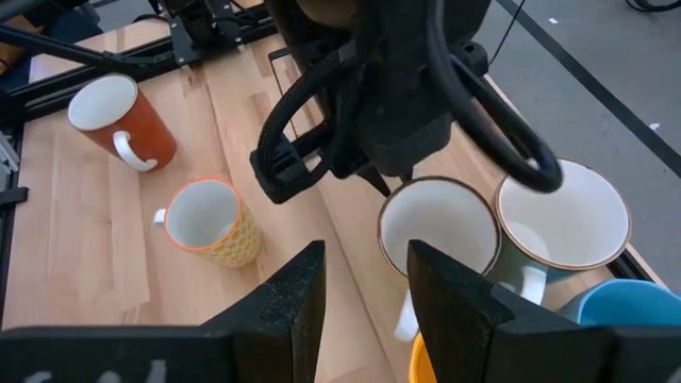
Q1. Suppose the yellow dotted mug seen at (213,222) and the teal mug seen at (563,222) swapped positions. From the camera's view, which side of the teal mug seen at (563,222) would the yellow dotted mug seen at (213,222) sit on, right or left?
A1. right

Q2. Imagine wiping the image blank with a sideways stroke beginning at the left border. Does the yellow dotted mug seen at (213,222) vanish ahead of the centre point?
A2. yes

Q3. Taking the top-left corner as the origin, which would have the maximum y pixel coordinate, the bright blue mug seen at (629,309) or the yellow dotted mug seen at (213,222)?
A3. the bright blue mug

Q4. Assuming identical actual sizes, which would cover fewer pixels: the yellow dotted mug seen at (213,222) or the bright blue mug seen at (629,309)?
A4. the yellow dotted mug

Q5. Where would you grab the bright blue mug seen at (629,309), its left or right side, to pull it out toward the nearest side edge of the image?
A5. right

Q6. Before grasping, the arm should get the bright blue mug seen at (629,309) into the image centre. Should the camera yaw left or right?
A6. right

